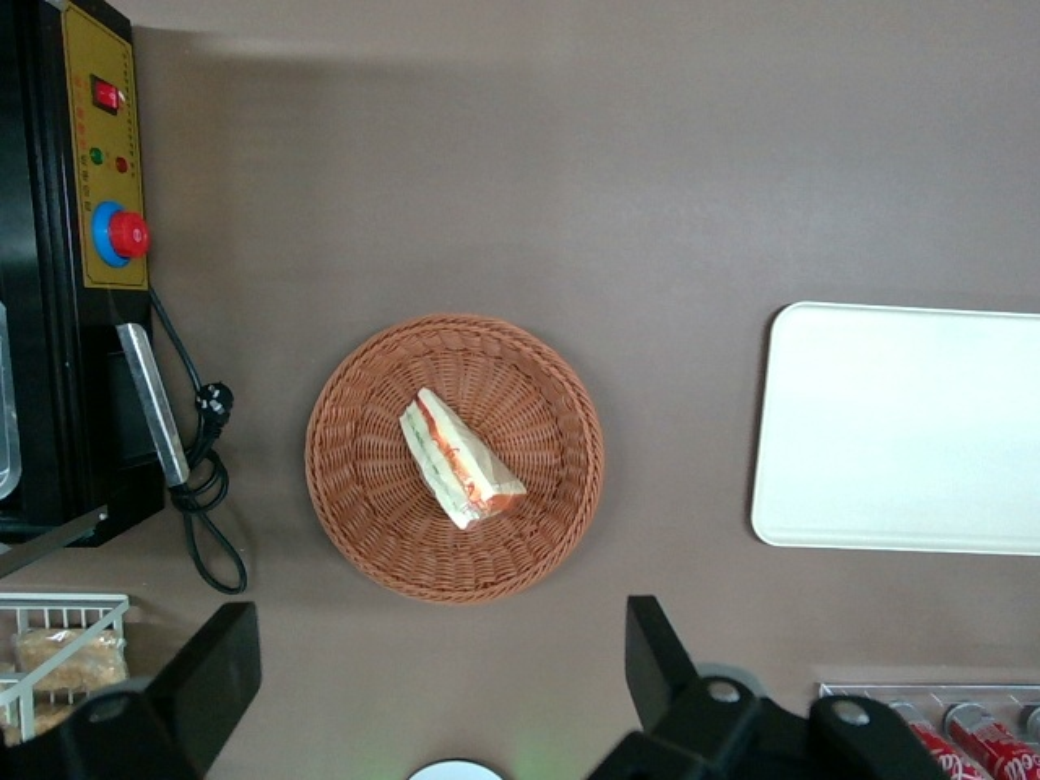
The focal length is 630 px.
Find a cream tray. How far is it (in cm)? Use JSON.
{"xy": [902, 426], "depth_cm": 68.0}
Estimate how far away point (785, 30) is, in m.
0.63
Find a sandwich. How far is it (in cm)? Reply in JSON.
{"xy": [459, 459], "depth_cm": 58.3}
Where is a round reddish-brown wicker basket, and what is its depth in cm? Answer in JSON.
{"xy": [350, 472], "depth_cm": 66.1}
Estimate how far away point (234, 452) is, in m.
0.68
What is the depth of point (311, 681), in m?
0.71
